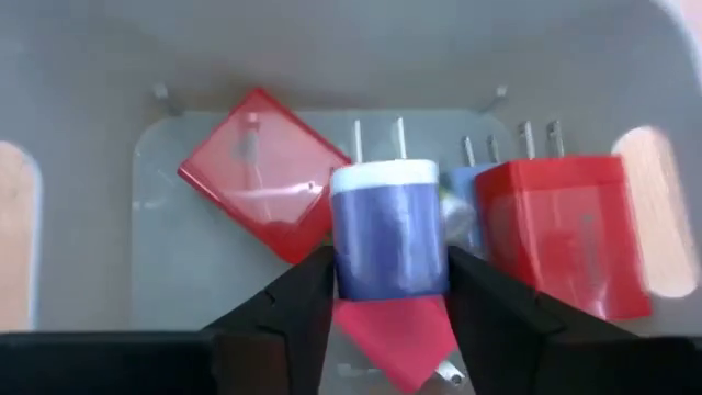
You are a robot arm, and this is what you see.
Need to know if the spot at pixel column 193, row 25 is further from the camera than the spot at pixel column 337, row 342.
no
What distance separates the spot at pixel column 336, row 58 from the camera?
about 13.6 cm
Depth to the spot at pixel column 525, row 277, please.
about 11.6 cm
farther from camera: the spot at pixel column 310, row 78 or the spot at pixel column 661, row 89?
the spot at pixel column 310, row 78
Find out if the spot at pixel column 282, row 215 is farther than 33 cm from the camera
no
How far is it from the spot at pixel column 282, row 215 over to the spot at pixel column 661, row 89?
about 13.1 cm
